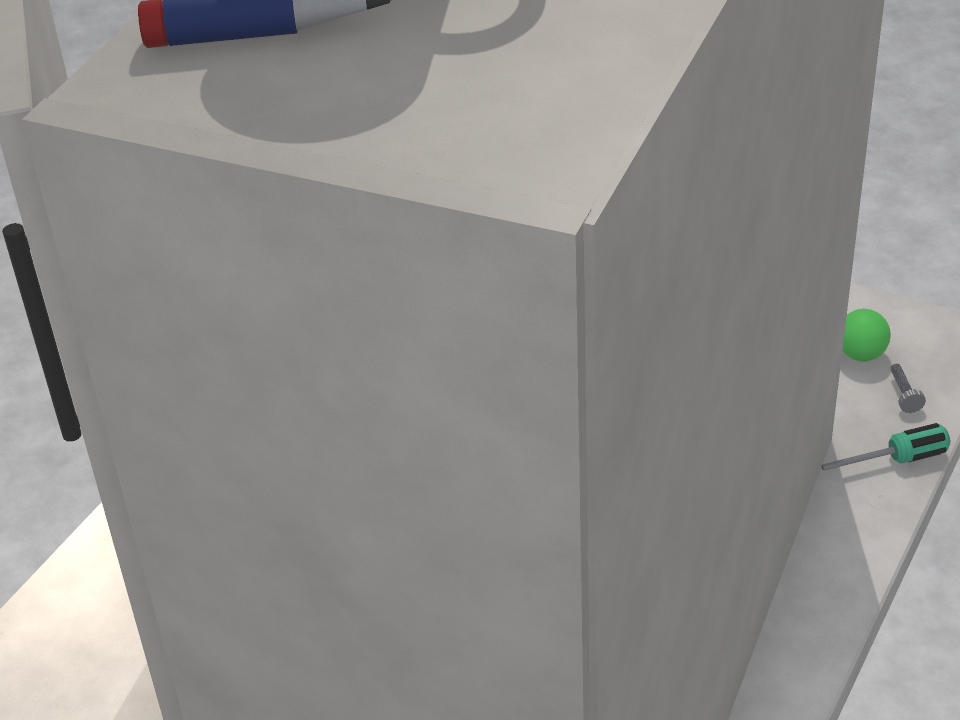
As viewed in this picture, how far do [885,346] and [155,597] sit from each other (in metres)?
0.70

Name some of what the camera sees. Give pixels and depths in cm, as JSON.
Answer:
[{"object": "marker", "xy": [236, 18], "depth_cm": 61.8}, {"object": "screwdriver", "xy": [906, 446], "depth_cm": 120.3}]

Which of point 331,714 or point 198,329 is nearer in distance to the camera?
point 198,329

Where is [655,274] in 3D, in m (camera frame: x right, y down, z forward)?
(0.064, -0.031, 0.624)

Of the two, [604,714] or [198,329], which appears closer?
[198,329]

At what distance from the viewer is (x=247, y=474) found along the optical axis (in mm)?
677

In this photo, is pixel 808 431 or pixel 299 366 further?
pixel 808 431

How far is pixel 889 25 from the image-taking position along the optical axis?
3255mm

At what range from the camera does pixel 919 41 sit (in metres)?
3.21

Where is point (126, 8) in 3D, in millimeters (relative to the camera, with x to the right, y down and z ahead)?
(-714, -710, 3450)

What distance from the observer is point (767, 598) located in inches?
43.50

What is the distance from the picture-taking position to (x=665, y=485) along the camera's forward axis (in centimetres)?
72.5

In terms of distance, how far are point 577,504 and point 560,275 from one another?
0.340ft

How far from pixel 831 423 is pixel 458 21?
0.66 metres

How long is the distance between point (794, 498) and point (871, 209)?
1793 millimetres

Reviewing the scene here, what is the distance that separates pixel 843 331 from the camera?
1.16m

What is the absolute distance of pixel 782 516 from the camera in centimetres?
108.5

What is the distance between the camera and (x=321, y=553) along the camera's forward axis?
69.1cm
